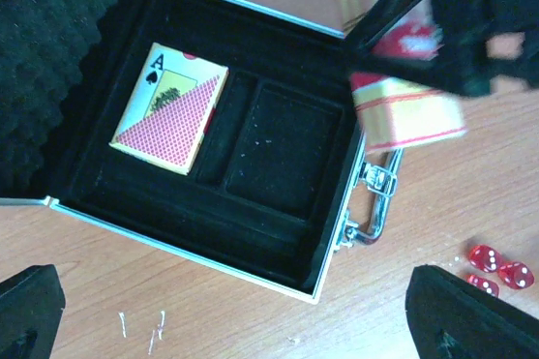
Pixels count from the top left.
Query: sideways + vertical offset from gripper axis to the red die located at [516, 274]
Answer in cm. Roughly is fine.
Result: right 21 cm; down 13 cm
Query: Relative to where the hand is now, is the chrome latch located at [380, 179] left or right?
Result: right
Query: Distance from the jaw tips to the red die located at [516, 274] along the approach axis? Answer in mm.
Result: 147 mm
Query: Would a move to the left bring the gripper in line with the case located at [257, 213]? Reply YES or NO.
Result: NO
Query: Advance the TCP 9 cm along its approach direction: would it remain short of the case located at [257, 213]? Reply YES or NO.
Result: YES
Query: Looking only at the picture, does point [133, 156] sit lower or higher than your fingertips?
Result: higher
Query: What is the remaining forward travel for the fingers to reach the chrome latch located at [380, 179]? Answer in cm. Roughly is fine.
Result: 18 cm
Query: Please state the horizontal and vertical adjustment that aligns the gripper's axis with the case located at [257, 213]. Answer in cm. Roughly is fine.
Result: right 2 cm; down 9 cm
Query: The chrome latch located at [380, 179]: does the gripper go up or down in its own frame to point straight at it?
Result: down
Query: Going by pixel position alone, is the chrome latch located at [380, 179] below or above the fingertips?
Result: above
